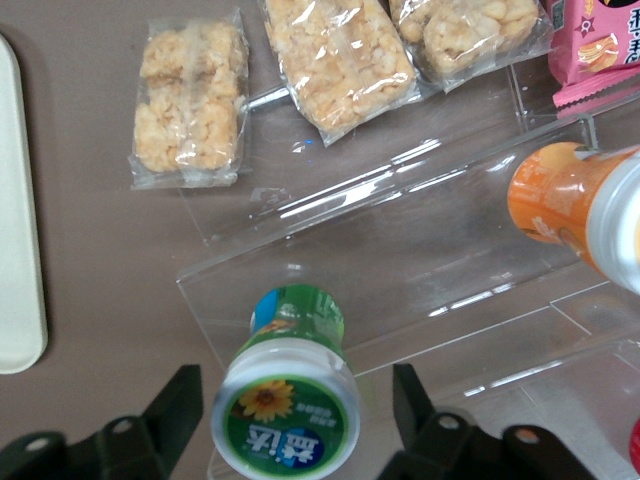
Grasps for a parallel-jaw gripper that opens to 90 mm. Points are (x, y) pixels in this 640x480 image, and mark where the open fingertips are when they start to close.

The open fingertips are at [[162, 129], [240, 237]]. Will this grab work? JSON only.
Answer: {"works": false, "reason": "finger_hits_object"}

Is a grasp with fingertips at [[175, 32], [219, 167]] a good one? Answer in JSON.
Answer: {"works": false, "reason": "finger_hits_object"}

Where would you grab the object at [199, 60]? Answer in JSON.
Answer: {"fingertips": [[132, 102], [264, 102]]}

